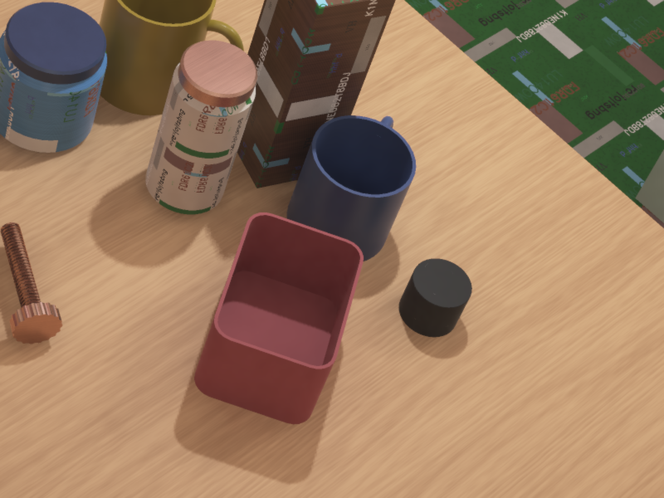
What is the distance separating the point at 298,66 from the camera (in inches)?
57.99

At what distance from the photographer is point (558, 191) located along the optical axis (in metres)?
1.675

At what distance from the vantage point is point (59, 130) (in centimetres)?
152.5

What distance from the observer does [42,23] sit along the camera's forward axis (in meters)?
1.505

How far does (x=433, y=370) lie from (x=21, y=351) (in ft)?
1.089

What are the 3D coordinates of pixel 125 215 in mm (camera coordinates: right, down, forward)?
(-169, -28, 1530)

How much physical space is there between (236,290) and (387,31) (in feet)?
1.190

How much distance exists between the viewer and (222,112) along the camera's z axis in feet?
4.756

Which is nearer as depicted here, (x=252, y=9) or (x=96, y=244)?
(x=96, y=244)

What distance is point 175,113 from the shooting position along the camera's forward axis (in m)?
1.465

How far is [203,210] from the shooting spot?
1543 millimetres

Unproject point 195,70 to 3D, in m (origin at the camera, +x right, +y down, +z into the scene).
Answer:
(-0.106, -0.138, 1.445)

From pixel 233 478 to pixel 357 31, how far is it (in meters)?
0.363

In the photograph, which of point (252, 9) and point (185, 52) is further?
point (252, 9)

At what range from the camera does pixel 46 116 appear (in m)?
1.508

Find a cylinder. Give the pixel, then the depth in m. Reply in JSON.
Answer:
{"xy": [435, 297], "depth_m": 1.505}

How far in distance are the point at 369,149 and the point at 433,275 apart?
0.419 feet

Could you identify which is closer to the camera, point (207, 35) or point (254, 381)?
point (254, 381)
